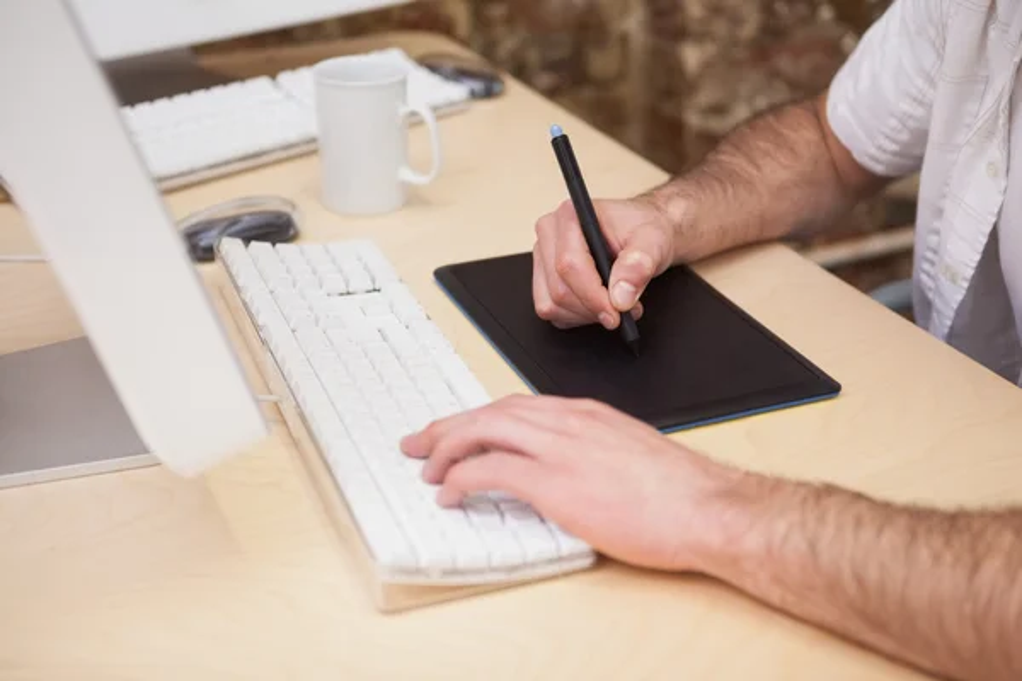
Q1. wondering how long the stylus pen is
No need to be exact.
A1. 15 cm

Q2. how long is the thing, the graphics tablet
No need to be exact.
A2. 25 cm

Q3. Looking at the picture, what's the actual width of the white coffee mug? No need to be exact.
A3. 11 cm

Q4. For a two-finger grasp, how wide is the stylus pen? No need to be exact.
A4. 1 cm

